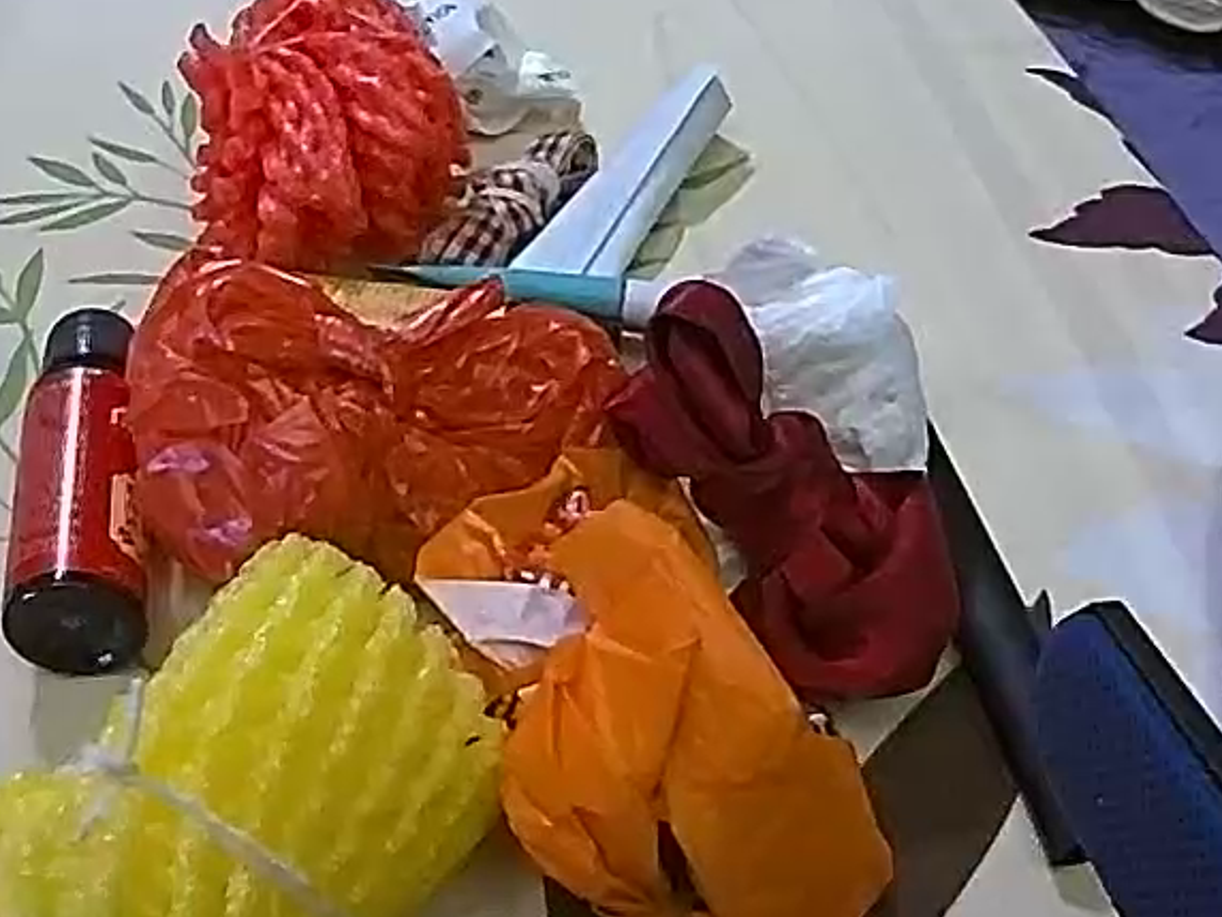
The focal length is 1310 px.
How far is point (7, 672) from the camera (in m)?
0.20
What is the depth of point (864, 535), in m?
0.19
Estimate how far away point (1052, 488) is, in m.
0.23
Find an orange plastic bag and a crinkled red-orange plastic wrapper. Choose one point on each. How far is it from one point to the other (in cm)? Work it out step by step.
Orange plastic bag: pixel (659, 729), depth ~ 14.6 cm
Crinkled red-orange plastic wrapper: pixel (278, 413), depth ~ 19.5 cm
Gap across the image ~ 6.1 cm
Depth gap = 19.5 - 14.6 = 4.9 cm
Distance = sqrt(gap across the image**2 + depth gap**2) = sqrt(6.1**2 + 4.9**2) = 7.8 cm
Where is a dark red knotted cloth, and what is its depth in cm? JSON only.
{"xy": [849, 595], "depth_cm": 18.3}
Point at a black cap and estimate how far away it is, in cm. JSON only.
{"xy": [88, 334], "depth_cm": 23.6}
